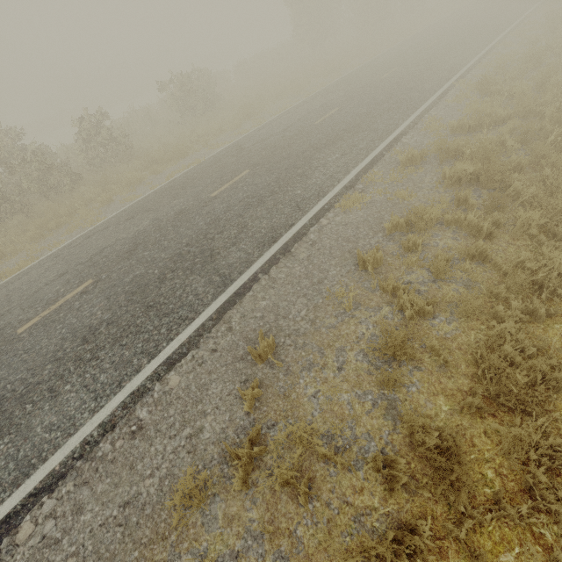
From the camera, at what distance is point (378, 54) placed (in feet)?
64.4

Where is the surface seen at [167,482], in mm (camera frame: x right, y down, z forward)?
(-1421, 2519, 3512)

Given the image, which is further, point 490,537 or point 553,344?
point 553,344

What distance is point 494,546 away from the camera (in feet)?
8.57

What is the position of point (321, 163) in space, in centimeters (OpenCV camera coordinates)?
(126, -361, 866)

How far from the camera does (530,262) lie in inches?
177

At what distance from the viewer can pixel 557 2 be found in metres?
17.9

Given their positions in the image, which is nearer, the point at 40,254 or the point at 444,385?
the point at 444,385

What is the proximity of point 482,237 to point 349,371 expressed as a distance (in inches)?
140

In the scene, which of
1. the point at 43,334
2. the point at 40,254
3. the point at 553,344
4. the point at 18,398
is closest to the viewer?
the point at 553,344

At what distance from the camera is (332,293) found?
5.07 m

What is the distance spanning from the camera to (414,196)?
261 inches

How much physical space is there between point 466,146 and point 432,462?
23.6 ft

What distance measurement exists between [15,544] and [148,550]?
1.83m

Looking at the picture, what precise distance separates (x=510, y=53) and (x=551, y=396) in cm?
1639

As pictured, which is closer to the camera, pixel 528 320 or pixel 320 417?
pixel 320 417

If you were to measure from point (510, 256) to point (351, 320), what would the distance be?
112 inches

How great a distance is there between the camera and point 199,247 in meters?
6.86

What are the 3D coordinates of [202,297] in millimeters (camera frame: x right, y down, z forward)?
(-1567, 324, 5602)

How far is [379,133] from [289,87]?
1150cm

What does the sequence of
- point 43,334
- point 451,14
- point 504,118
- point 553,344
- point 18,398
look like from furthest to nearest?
point 451,14 > point 504,118 > point 43,334 > point 18,398 > point 553,344

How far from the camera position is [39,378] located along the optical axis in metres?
5.02

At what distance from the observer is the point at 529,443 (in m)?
2.93
